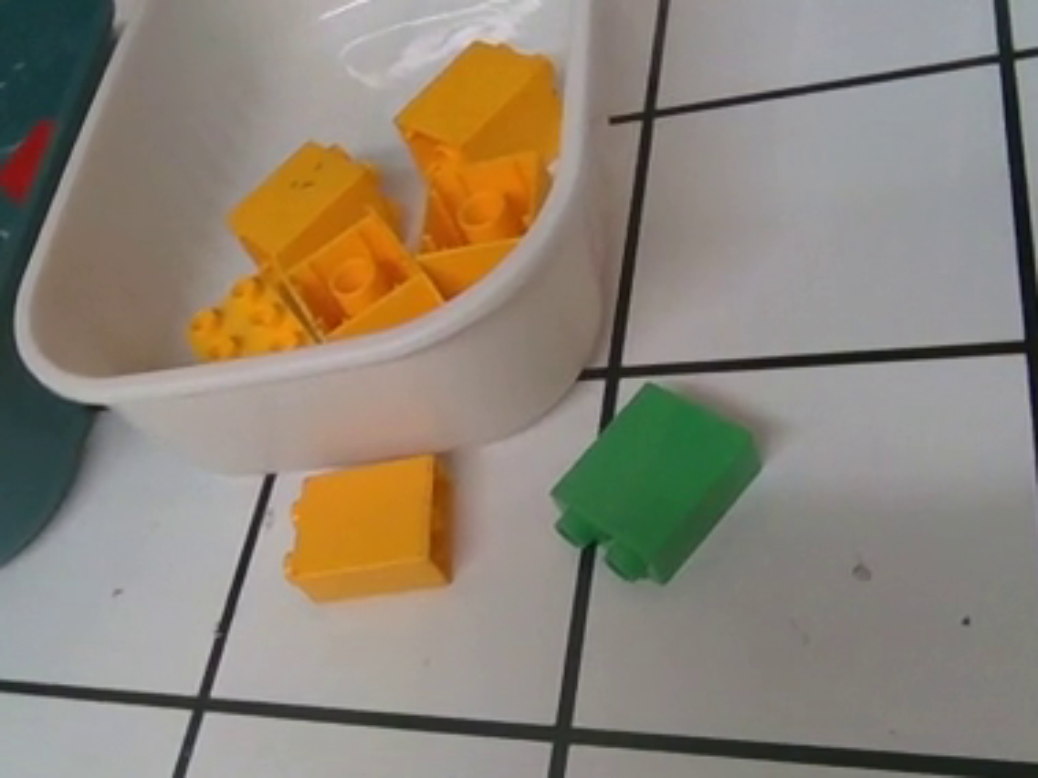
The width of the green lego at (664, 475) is 0.03 meters.
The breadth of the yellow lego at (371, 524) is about 0.04 meters.
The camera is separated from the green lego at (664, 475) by 0.25 meters.
